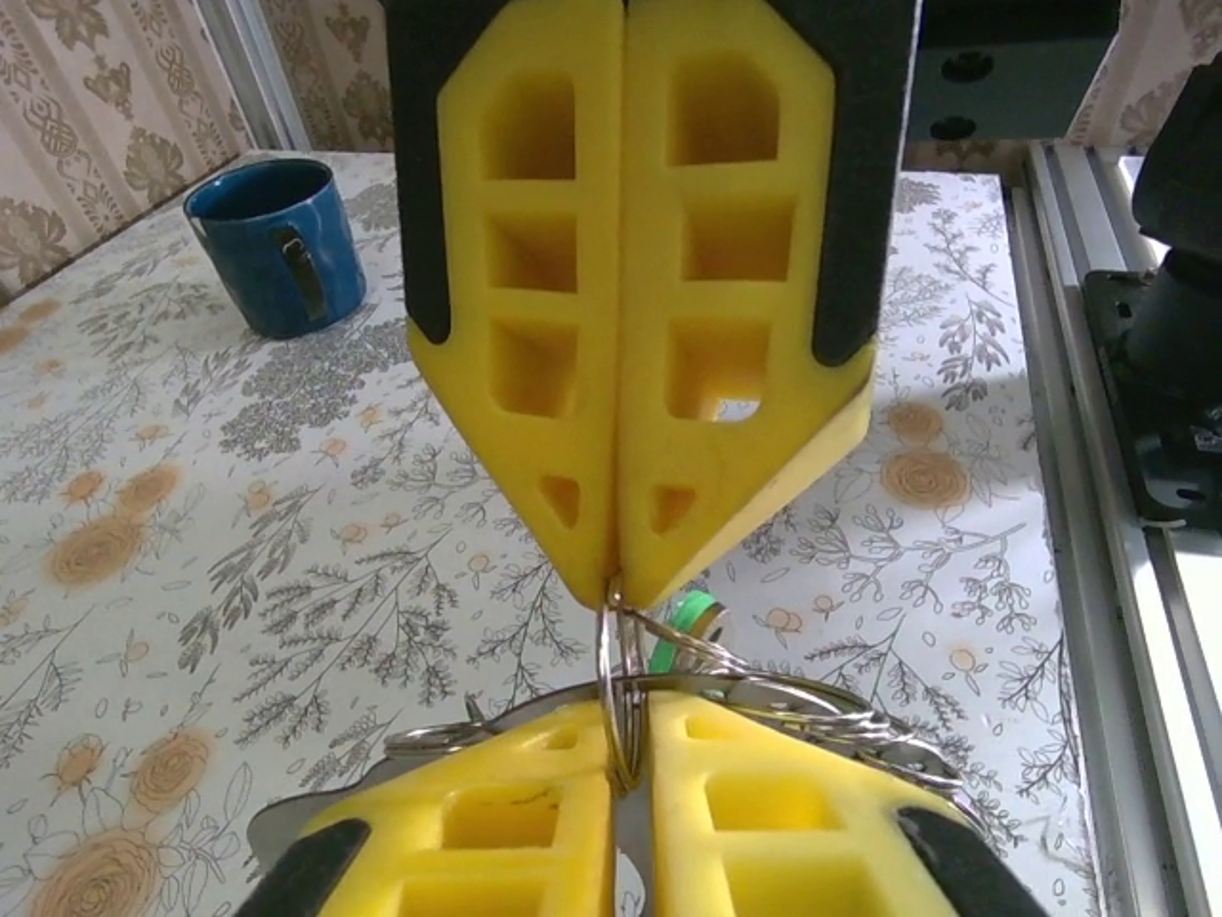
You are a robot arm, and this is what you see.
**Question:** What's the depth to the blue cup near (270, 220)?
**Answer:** I'd say 16.6 in.

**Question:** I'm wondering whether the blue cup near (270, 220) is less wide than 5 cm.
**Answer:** no

